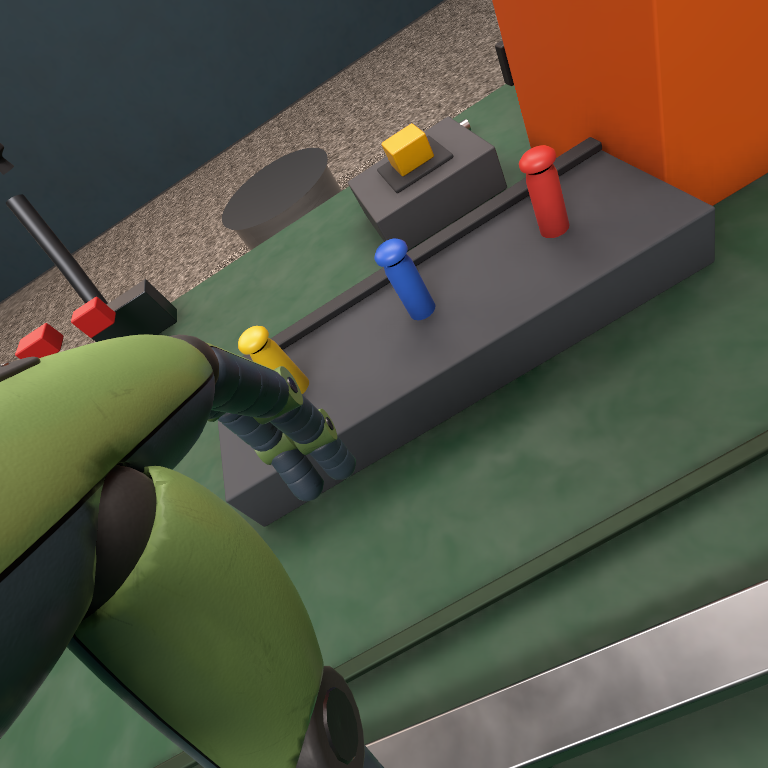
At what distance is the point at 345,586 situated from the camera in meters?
0.355

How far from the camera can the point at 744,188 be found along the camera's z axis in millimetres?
409

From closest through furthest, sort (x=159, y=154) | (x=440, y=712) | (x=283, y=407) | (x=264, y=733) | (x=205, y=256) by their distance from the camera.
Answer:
(x=264, y=733)
(x=283, y=407)
(x=440, y=712)
(x=205, y=256)
(x=159, y=154)

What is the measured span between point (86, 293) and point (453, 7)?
13.468 ft

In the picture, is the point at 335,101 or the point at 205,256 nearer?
the point at 205,256

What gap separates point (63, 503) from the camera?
0.207 ft

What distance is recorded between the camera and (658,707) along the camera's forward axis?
22.2 cm

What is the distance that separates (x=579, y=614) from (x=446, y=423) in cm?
16.2

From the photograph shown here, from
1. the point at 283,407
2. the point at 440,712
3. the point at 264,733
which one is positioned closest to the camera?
the point at 264,733

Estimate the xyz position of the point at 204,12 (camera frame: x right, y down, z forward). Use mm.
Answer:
(-1221, -2526, 3513)

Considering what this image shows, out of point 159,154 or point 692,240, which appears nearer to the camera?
point 692,240

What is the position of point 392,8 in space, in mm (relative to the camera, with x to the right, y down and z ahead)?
(63, -2781, 3826)

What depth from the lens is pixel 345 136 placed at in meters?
3.156

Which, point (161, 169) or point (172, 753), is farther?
point (161, 169)

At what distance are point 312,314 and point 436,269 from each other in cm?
11.7

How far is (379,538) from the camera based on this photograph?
0.366 m

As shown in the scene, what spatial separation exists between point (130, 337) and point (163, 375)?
0.65 inches

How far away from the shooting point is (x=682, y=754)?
0.232 metres

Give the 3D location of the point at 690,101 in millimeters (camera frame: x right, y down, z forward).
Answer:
(205, -189, 346)

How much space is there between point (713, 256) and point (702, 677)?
0.938 ft

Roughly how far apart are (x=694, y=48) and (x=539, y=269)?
0.159 meters

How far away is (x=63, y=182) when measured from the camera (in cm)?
389.6

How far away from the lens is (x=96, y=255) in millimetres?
3916
